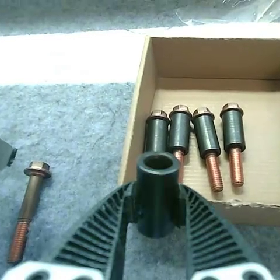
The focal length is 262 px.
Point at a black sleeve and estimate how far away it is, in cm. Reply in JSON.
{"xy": [157, 175], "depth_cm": 10.4}
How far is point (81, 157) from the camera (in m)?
0.231
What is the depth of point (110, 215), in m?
0.101
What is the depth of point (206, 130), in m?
0.221
